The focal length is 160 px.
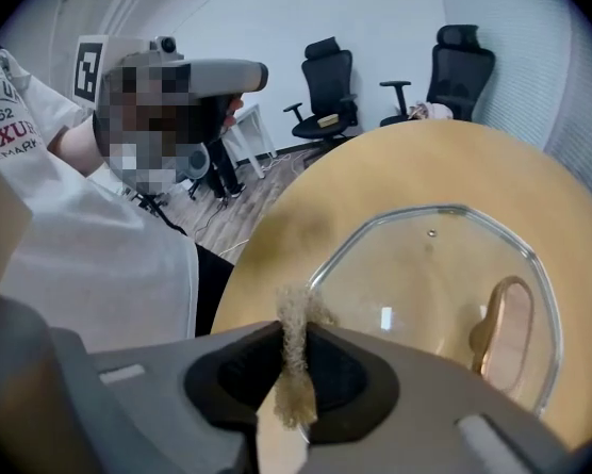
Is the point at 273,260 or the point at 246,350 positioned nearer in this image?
the point at 246,350

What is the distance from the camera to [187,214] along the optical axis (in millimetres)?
2155

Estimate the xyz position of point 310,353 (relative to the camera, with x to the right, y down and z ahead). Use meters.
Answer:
(0.009, 0.076, 0.092)

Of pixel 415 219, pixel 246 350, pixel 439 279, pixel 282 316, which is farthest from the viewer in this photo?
pixel 415 219

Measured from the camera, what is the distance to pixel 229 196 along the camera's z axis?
1928 millimetres

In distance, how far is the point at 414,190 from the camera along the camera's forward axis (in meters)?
0.204

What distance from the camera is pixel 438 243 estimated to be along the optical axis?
0.150 m

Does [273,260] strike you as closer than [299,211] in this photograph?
Yes

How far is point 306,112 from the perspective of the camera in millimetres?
1582

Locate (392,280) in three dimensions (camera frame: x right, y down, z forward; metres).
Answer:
(0.100, 0.045, 0.149)

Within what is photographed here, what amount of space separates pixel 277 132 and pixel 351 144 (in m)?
1.964

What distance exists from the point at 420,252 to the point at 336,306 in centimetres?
11.0

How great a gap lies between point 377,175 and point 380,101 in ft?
5.750

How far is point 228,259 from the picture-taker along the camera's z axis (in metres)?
1.304

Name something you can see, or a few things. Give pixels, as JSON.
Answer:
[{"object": "glass lid", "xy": [424, 281]}]

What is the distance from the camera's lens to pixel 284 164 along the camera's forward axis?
1.892 metres

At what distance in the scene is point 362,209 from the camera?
214mm

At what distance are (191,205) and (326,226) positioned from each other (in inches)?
108.60
